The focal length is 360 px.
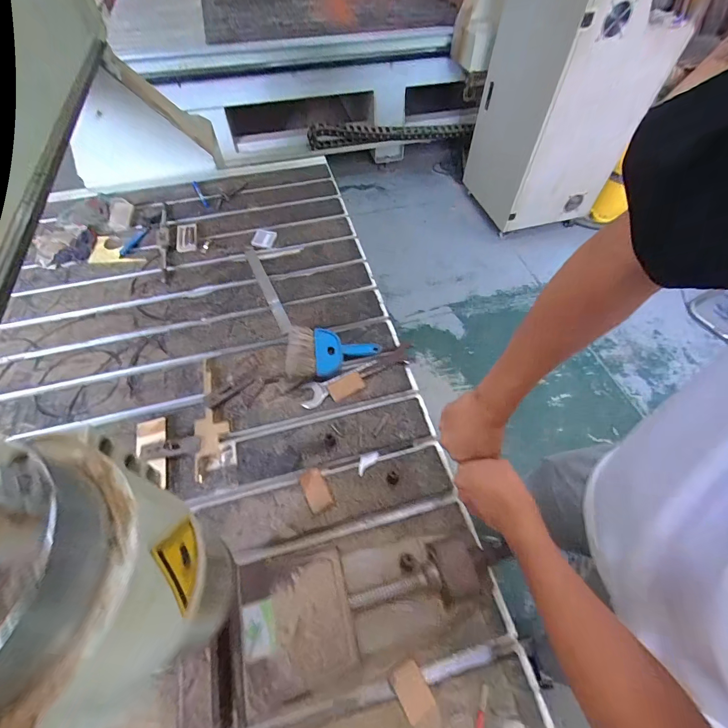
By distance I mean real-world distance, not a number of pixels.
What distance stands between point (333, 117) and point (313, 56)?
568mm

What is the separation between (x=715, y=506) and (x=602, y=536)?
0.970 ft

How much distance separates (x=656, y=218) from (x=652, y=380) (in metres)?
1.742

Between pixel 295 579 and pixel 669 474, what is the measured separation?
1.320ft

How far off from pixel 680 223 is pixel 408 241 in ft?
6.362

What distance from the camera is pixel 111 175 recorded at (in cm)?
111.1

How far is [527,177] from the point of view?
6.276 feet

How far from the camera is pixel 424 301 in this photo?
73.47 inches

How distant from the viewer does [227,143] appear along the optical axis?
209.6 centimetres

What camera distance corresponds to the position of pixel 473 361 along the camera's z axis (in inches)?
65.49

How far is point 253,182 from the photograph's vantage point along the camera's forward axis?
1137 mm

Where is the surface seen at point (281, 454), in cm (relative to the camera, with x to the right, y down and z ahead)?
(-14.4, 15.9, 62.4)

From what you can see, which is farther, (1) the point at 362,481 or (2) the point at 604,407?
(2) the point at 604,407

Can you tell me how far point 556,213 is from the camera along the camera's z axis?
7.048 ft

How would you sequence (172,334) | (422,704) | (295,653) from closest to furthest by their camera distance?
(295,653)
(422,704)
(172,334)

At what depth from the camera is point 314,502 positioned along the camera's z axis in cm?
57.8

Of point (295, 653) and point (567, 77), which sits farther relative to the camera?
point (567, 77)

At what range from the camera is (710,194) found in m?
0.257

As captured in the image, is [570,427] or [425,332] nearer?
[570,427]

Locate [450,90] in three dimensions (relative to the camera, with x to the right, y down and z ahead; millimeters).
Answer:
(566, -1788, 2332)

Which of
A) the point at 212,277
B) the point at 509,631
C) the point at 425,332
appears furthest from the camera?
the point at 425,332

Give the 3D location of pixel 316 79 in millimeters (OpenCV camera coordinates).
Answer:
(-235, -1394, 1745)

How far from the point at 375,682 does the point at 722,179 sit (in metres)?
0.624
